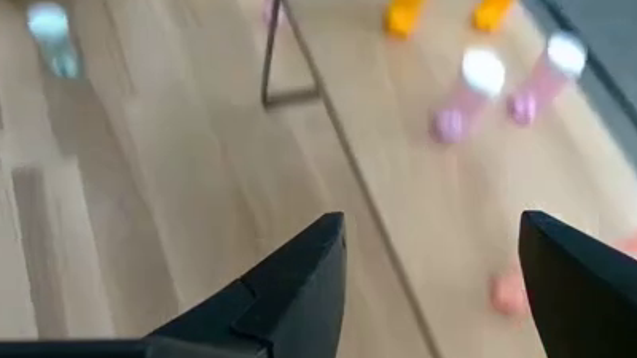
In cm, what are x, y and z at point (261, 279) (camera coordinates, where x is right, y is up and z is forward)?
(-0.8, -1.4, 7.7)

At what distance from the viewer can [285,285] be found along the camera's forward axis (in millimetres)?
74

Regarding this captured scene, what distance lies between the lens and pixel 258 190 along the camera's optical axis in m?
0.454

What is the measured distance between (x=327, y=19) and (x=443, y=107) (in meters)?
0.106

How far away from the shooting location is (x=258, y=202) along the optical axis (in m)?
0.449

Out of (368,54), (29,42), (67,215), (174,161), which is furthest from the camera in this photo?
(29,42)

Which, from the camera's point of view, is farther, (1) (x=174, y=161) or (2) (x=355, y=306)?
(1) (x=174, y=161)

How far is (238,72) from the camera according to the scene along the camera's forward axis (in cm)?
50.8

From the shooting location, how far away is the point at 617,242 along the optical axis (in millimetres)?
311

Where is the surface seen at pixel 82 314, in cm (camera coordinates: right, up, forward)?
(-16.2, -9.3, 39.0)

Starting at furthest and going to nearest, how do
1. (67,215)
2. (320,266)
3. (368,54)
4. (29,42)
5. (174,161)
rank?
1. (29,42)
2. (174,161)
3. (67,215)
4. (368,54)
5. (320,266)

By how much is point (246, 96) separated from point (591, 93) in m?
1.679

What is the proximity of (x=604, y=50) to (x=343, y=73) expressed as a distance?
196.5 centimetres

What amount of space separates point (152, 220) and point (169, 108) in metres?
0.107

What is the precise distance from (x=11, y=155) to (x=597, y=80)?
191.5cm

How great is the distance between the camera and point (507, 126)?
1.116 feet

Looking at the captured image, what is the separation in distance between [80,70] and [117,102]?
4.6 cm

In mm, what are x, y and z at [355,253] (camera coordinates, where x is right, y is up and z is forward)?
(33, -63, 441)

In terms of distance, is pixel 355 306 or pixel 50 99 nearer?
pixel 355 306

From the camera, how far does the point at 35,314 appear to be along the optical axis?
38.7 centimetres

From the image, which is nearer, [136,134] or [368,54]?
[368,54]

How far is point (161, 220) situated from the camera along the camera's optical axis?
43.0cm

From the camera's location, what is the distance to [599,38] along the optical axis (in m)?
1.913
